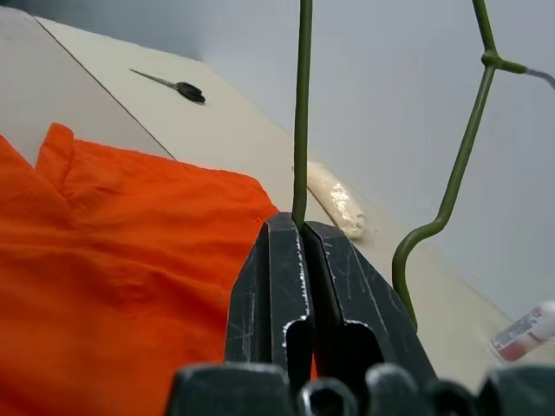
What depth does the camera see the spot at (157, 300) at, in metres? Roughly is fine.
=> 0.23 m.
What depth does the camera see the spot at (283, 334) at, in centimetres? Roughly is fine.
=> 6 cm.
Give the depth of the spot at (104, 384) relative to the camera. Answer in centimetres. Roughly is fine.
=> 18 cm.
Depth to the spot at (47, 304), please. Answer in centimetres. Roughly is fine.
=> 20 cm.
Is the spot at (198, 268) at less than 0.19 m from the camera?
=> No.
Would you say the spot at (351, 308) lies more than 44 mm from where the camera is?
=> Yes.
